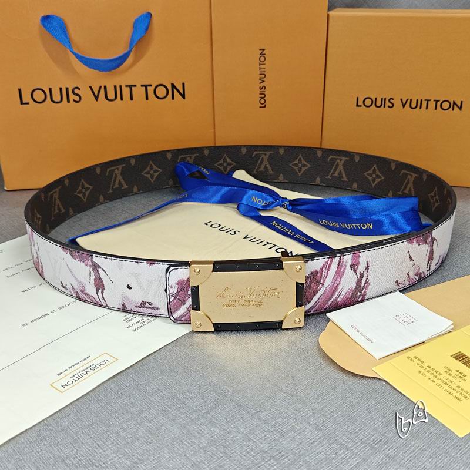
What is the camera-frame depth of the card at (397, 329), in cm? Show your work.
Opposite edges: (326, 314), (452, 328)
Real span across the view ≈ 8.1 cm
Span in pixels = √((452 − 326)² + (328 − 314)²) = 127 px
Focal length ≈ 580 px
Distance from the camera = focal length × real span / span in pixels = 580 × 8.1 / 127 = 37.0 cm
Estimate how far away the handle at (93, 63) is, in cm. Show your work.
Opposite edges: (39, 21), (152, 18)
Real span across the view ≈ 10.8 cm
Span in pixels = √((152 − 39)² + (21 − 18)²) = 113 px
Distance from the camera = focal length × real span / span in pixels = 580 × 10.8 / 113 = 55.4 cm
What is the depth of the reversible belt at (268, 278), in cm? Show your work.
Opposite edges: (29, 238), (451, 238)
Real span across the view ≈ 35.7 cm
Span in pixels = 451 − 29 = 422 px
Distance from the camera = focal length × real span / span in pixels = 580 × 35.7 / 422 = 49.1 cm
